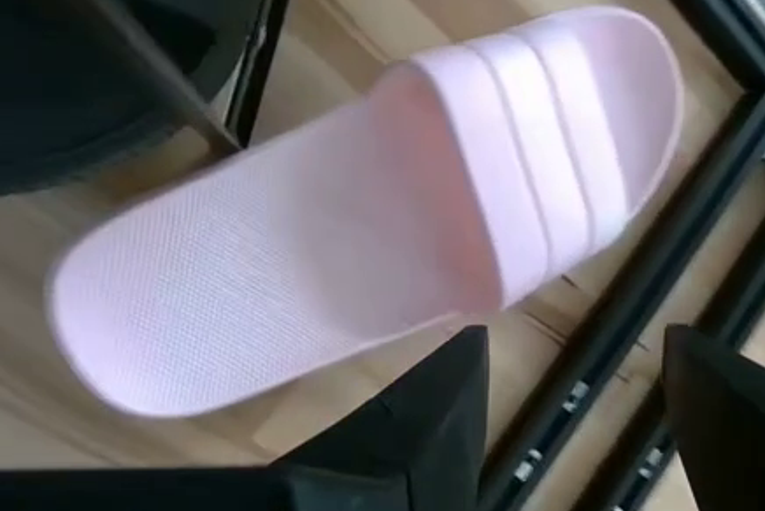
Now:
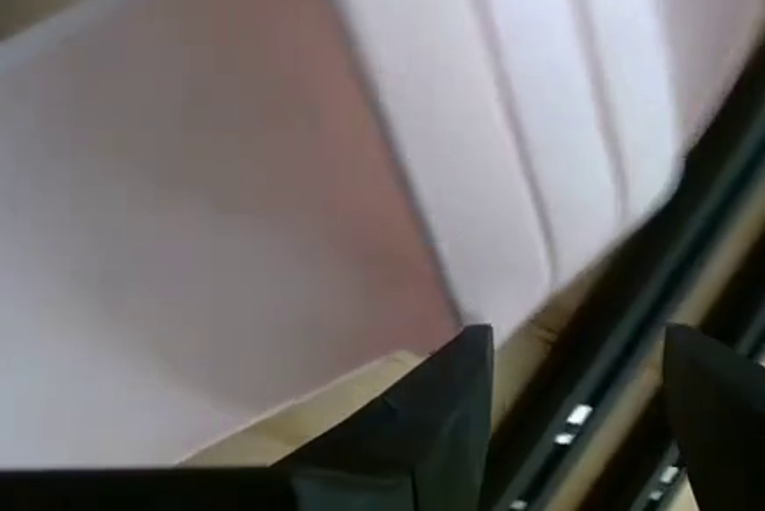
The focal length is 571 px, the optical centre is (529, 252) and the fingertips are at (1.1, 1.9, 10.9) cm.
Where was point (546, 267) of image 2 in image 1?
[542, 254]
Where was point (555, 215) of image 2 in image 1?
[550, 222]
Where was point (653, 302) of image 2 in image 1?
[631, 315]
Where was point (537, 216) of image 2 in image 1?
[541, 223]
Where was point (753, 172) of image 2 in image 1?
[701, 229]
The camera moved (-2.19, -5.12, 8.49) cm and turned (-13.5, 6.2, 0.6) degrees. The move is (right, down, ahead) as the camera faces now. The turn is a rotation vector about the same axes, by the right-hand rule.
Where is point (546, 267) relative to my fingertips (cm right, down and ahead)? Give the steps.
In image 1: (542, 254)
Lens distortion: small
Corrected for the turn = (542, 254) rotated by (13.5, -6.2, -0.6) degrees = (479, 117)
Disparity in y = 117 − 267 = -150 px
Pixels from centre = 117 − 252 = -135 px
Depth = (focal length × move down − pixels from centre × move ahead) ÷ disparity = (571 × (-5.12) − (-135) × 8.49) ÷ (-150) = (-2923.52 − (-1146.15)) ÷ (-150) = -1777.37 ÷ (-150) = 11.8 cm
Right of the camera = (x − centre x) × depth ÷ focal length = (546 − 529) × 11.8 ÷ 571 = 0.4 cm
Down from the camera = (y − centre y) × depth ÷ focal length = (267 − 252) × 11.8 ÷ 571 = 0.3 cm
Offset = (right, down, depth) − fingertips = (0.4, 0.3, 11.8) − (1.1, 1.9, 10.9) = (-0.7, -1.6, 0.9) cm
Between the fingers? maybe
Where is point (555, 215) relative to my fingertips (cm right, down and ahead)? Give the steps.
In image 1: (550, 222)
Lens distortion: small
Corrected for the turn = (550, 222) rotated by (13.5, -6.2, -0.6) degrees = (486, 83)
Disparity in y = 83 − 215 = -132 px
Pixels from centre = 83 − 252 = -169 px
Depth = (focal length × move down − pixels from centre × move ahead) ÷ disparity = (571 × (-5.12) − (-169) × 8.49) ÷ (-132) = (-2923.52 − (-1434.81)) ÷ (-132) = -1488.71 ÷ (-132) = 11.3 cm
Right of the camera = (x − centre x) × depth ÷ focal length = (555 − 529) × 11.3 ÷ 571 = 0.5 cm
Down from the camera = (y − centre y) × depth ÷ focal length = (215 − 252) × 11.3 ÷ 571 = -0.7 cm
Offset = (right, down, depth) − fingertips = (0.5, -0.7, 11.3) − (1.1, 1.9, 10.9) = (-0.6, -2.6, 0.4) cm
Between the fingers? no
